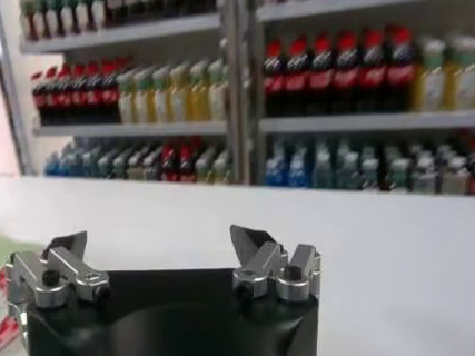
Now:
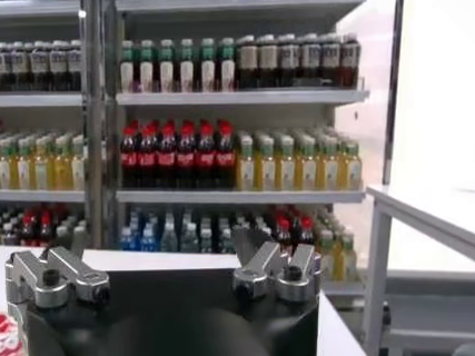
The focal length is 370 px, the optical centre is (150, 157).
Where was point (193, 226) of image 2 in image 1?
[353, 156]
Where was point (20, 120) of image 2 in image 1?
[153, 52]
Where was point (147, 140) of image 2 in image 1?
[294, 60]
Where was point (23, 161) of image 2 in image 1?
[159, 95]
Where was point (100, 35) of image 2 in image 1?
out of view
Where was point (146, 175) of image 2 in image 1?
[294, 100]
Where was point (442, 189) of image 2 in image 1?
out of view
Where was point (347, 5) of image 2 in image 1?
out of view
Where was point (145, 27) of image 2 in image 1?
out of view
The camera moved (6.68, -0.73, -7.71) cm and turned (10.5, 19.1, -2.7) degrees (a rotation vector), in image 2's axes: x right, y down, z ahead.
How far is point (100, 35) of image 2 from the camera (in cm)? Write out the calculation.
In image 1: out of view, so can't triangulate
Estimated depth ≈ 121.9 cm
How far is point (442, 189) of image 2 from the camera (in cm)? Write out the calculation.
In image 1: out of view, so can't triangulate
Estimated depth ≈ 109.8 cm
